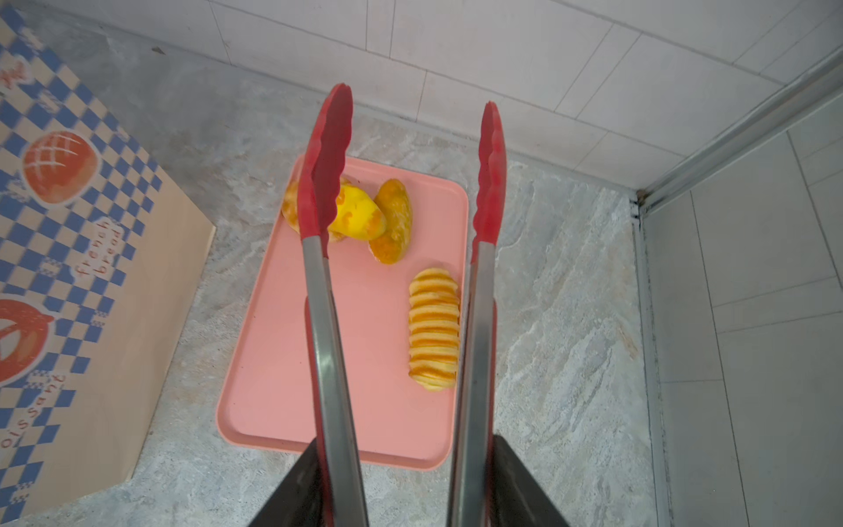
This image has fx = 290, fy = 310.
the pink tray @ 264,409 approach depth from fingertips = 7 in
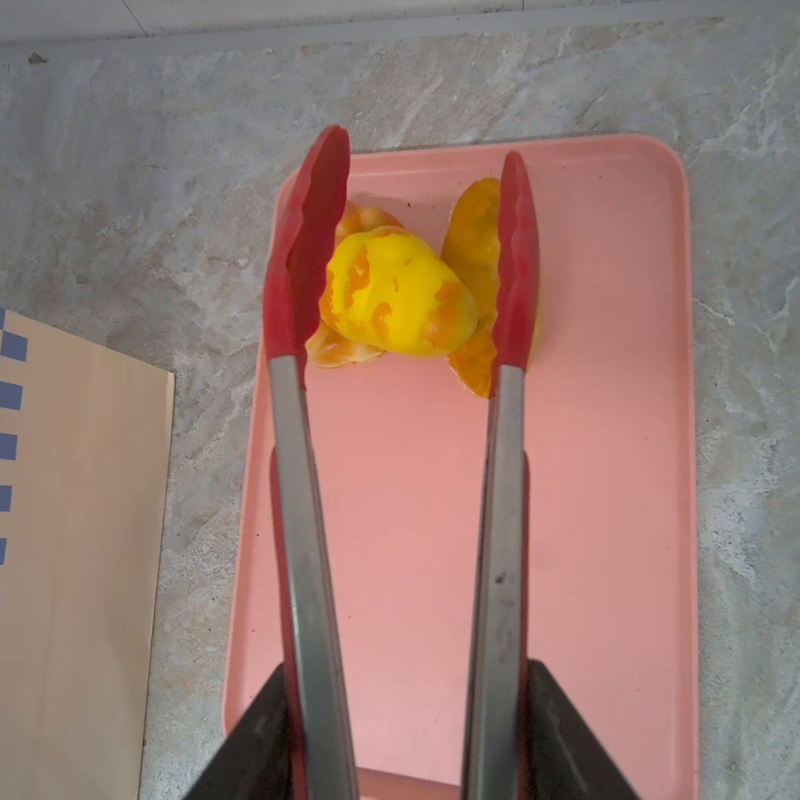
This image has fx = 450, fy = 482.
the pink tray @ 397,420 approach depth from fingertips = 8 in
